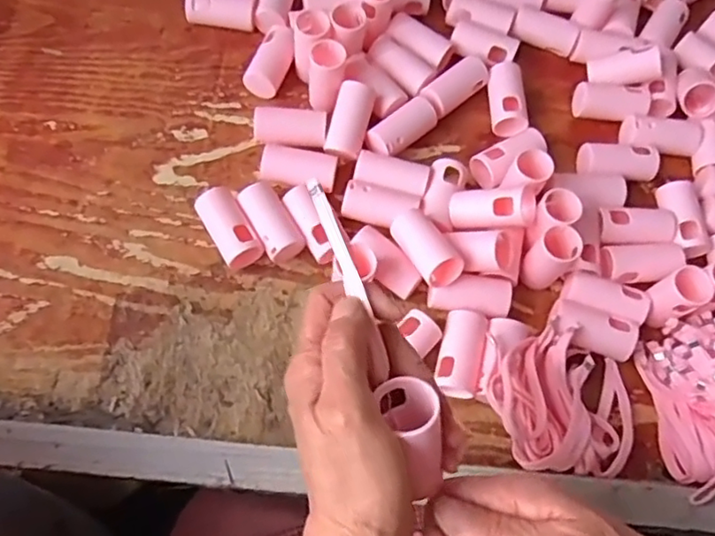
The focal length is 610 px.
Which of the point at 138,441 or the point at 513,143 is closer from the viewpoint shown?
the point at 138,441

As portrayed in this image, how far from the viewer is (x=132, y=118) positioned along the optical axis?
54.2cm

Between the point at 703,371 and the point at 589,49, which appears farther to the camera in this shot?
the point at 589,49

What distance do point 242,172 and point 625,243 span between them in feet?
1.07

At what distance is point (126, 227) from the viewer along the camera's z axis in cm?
50.4

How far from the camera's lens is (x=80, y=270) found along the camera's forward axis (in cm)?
48.5

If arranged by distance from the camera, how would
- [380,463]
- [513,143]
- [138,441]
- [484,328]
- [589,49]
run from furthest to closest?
[589,49], [513,143], [484,328], [138,441], [380,463]

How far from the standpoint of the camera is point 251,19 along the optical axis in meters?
0.58

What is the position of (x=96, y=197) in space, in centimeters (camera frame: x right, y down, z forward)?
(-21.8, -5.9, 51.1)

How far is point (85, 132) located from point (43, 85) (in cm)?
6.5

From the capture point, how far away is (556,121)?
1.901 feet

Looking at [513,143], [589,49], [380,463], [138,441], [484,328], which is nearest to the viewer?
[380,463]

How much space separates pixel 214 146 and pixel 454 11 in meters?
0.26

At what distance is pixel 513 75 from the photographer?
0.56m

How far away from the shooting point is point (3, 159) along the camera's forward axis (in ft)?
1.70

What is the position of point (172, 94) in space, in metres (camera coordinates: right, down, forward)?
(-0.168, -0.158, 0.556)

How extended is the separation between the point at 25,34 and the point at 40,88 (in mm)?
65

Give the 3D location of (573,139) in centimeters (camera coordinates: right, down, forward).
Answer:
(20.4, -12.1, 57.6)

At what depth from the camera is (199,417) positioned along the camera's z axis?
0.45m

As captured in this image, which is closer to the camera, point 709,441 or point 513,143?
point 709,441

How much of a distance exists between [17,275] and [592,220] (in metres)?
0.47

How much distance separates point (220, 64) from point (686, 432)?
1.636 ft

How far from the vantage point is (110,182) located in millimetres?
516
